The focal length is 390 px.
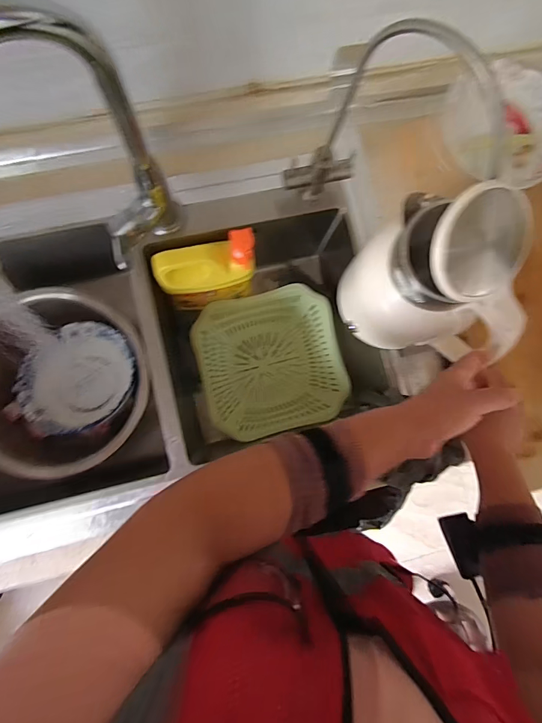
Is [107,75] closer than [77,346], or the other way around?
[107,75]

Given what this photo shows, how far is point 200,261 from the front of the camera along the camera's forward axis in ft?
1.892

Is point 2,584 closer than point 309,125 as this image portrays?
Yes

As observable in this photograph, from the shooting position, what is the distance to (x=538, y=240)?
0.620 meters

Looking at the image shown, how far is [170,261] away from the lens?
562 mm

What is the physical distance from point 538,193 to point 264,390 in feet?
1.826

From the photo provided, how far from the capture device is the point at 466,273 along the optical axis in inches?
15.05

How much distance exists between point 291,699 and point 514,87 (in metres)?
0.816

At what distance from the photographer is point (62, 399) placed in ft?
2.109

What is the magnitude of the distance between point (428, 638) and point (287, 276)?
62.1 cm

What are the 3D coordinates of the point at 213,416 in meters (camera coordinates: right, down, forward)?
(-0.100, 0.096, 0.688)

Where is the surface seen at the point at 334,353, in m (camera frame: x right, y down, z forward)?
(0.117, -0.014, 0.723)

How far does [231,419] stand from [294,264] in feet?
1.073

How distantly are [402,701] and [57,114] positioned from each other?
2.661 feet

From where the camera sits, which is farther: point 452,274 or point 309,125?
point 309,125

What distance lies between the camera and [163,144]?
57.5cm

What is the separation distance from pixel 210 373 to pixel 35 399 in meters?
0.282

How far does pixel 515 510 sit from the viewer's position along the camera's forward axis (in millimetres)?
438

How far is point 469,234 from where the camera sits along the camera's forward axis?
367mm

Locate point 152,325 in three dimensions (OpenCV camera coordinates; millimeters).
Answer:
(-172, -52, 572)

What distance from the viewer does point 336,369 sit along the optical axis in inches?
28.44

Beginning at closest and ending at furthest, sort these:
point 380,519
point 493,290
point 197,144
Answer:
point 493,290
point 197,144
point 380,519

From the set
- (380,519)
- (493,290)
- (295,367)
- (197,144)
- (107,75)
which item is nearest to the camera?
(107,75)
